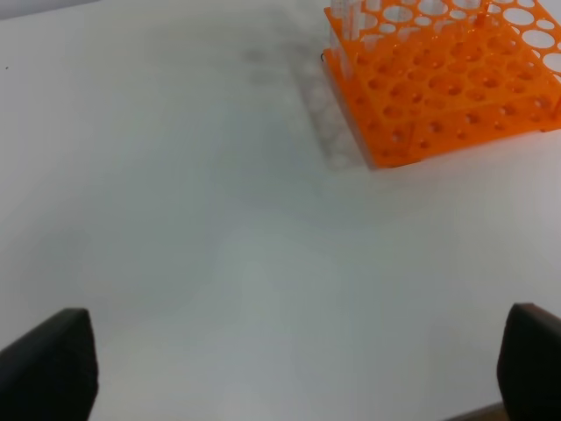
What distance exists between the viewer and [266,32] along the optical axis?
1.834ft

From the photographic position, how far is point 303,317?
1.164 ft

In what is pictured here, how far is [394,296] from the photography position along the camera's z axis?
36.3 cm

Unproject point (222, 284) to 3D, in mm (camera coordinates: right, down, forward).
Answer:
(-45, 49, 372)

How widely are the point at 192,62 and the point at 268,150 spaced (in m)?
0.15

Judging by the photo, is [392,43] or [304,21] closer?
[392,43]

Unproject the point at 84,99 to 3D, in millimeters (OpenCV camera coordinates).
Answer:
(-187, -106, 498)

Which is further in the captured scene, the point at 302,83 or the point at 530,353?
the point at 302,83

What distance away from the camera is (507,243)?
0.39m

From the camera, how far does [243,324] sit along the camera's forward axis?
1.158 feet

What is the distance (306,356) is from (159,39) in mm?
377

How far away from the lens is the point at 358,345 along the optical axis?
342 mm

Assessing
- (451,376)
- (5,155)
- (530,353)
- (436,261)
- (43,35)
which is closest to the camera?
(530,353)

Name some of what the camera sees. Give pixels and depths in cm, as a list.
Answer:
- rack (438, 79): 42.4 cm

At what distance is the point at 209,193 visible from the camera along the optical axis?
42.4 centimetres

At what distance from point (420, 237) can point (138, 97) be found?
288 mm

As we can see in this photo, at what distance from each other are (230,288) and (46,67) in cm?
32.2

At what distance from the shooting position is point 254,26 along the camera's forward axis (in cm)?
56.5
